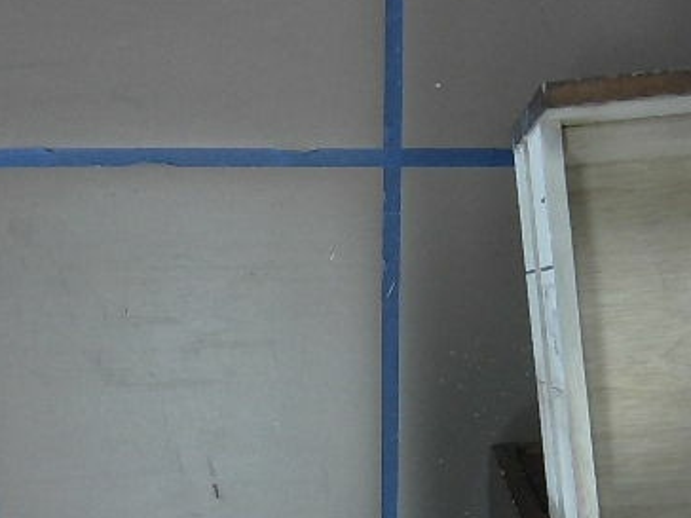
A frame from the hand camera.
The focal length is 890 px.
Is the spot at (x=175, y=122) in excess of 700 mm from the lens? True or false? false
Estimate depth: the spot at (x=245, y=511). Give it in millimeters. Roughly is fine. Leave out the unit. 516
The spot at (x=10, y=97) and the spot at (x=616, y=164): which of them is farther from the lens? spot at (x=10, y=97)
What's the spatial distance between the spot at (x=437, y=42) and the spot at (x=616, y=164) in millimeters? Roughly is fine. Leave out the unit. 142
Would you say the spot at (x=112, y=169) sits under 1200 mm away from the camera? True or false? true
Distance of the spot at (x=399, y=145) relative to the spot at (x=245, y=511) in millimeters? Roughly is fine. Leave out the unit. 230
